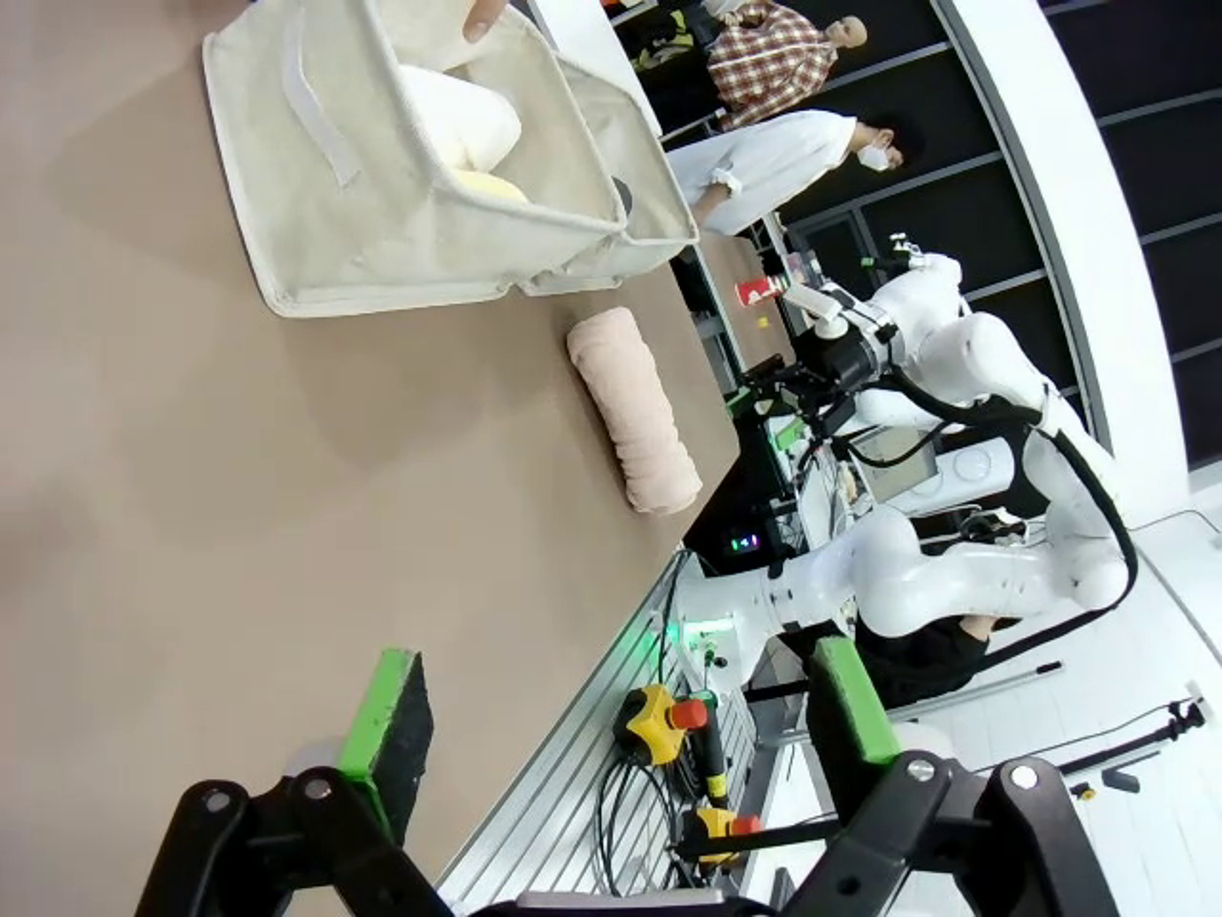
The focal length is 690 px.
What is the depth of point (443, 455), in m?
0.468
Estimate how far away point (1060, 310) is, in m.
3.660
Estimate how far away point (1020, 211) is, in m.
3.682
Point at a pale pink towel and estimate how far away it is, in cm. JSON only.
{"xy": [608, 352], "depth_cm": 66.3}
